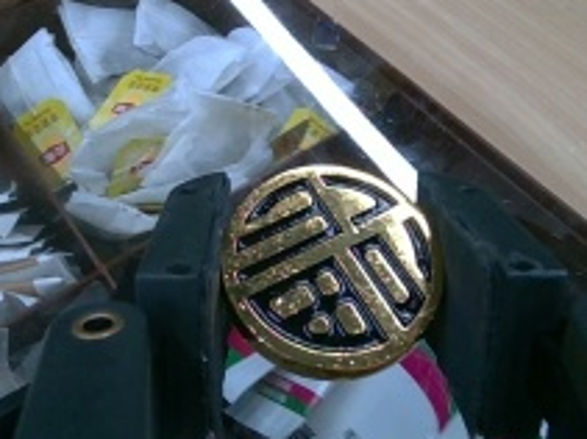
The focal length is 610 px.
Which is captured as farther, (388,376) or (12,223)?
(12,223)

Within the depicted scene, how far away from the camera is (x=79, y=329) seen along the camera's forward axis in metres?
0.068

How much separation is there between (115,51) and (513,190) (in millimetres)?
165

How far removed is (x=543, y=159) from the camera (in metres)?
0.292

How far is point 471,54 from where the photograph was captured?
0.332 metres

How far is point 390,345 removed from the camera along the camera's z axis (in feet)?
0.274

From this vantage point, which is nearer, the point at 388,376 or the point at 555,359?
the point at 555,359

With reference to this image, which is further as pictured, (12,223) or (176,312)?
(12,223)

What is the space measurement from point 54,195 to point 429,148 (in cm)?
13.3

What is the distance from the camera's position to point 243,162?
0.207 m

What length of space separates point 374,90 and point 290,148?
1.66 inches

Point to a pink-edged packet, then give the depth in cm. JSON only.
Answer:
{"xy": [365, 429], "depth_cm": 17.0}

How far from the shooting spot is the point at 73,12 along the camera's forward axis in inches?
9.65

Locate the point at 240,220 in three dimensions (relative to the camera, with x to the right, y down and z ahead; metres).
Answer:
(-0.008, 0.000, 0.094)

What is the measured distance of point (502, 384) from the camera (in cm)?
7.7

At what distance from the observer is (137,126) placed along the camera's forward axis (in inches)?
8.23

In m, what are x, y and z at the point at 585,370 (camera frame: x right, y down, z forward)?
(0.030, 0.016, 0.065)

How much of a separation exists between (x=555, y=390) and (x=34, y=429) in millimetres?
58
